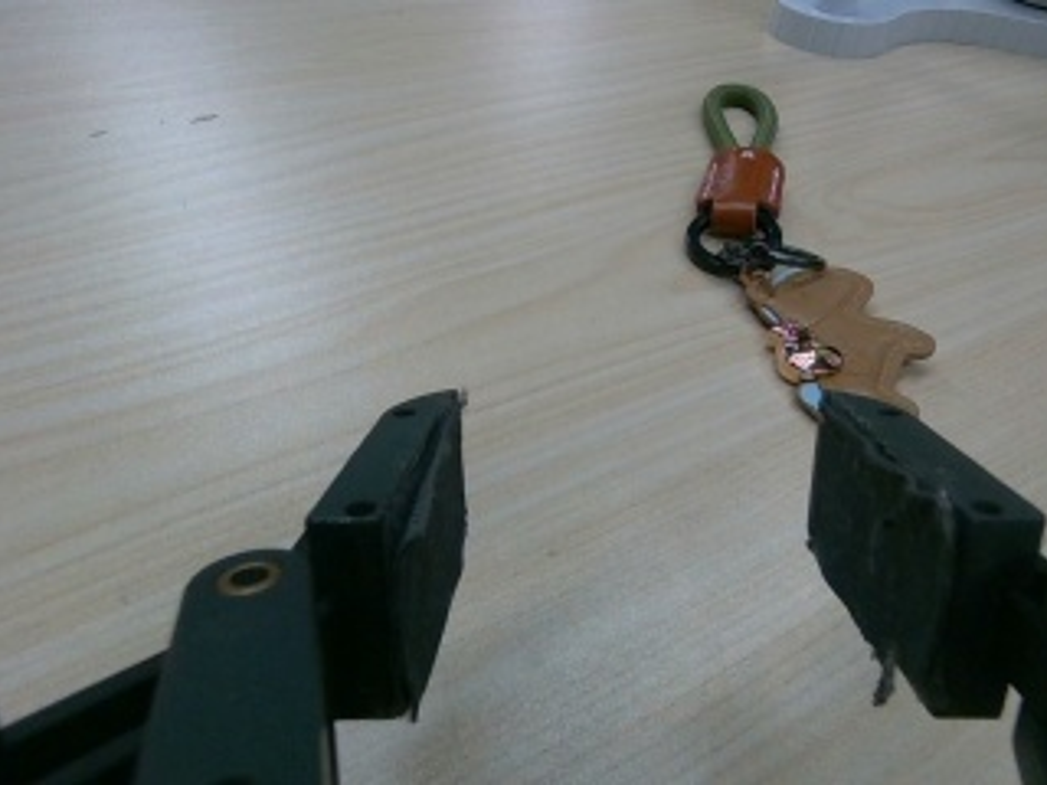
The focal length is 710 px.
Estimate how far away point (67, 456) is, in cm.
14.2
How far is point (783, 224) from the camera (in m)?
0.219
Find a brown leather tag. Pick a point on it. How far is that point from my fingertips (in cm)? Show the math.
Where the fingertips would meet: pixel (646, 432), depth ≈ 11.2 cm
Brown leather tag: pixel (865, 348), depth ≈ 17.3 cm
Ahead = object depth - fingertip depth = 17.3 - 11.2 = 6.1 cm
Right of the fingertips ≈ 5.9 cm
Down from the fingertips ≈ -1.7 cm
Distance = √(ahead² + right² + down²) = √(6.1² + 5.9² + (-1.7)²) = 8.7 cm
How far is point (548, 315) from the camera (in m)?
0.182
